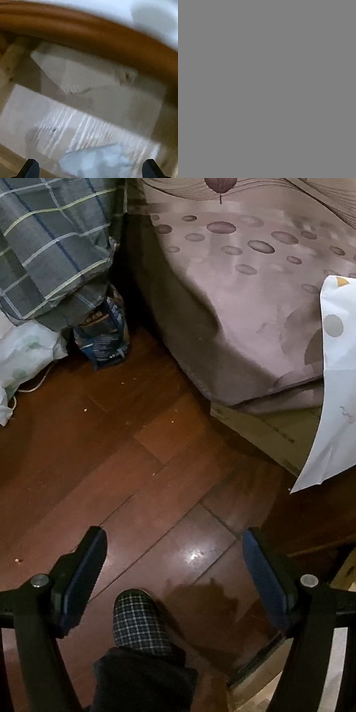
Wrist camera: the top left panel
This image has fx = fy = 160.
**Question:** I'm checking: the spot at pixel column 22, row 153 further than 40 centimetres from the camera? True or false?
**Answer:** false

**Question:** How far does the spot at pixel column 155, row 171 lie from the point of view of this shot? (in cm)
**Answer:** 8.6

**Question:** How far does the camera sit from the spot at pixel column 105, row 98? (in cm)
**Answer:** 29.9

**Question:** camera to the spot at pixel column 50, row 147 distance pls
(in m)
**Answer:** 0.271

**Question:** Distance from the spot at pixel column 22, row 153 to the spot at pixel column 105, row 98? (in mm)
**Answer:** 190

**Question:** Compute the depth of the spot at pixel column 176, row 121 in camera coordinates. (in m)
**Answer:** 0.252

